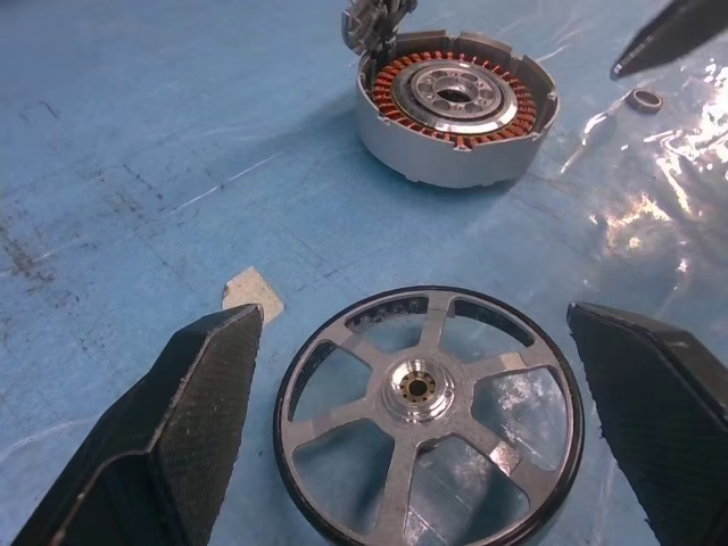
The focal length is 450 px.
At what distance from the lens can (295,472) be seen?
4.80 inches

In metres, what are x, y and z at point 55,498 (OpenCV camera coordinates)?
(-0.037, 0.027, 0.053)

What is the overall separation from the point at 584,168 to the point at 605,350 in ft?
0.572

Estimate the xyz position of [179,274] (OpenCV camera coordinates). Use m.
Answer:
(-0.071, 0.000, 0.170)

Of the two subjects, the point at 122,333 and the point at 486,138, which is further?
the point at 486,138

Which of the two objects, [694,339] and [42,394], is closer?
[694,339]

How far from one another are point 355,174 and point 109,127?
0.122m

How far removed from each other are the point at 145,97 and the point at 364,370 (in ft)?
0.610

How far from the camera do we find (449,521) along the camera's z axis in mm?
130

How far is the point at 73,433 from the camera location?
0.134m

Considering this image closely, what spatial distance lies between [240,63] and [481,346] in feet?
0.687

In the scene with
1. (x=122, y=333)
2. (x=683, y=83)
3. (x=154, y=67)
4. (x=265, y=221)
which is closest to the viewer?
(x=122, y=333)

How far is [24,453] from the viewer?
13.0 centimetres

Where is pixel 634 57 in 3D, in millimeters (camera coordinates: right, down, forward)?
(108, -88, 178)

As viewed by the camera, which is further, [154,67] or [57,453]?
[154,67]

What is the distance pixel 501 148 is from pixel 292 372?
0.410ft

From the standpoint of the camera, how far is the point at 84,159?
200 millimetres

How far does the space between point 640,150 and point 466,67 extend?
0.109m

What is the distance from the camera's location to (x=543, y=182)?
8.80 inches

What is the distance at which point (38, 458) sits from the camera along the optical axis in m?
0.129

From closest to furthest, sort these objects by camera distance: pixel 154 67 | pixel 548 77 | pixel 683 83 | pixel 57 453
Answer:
pixel 57 453 → pixel 548 77 → pixel 154 67 → pixel 683 83

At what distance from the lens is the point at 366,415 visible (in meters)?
0.126

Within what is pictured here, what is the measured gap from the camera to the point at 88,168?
0.197 m
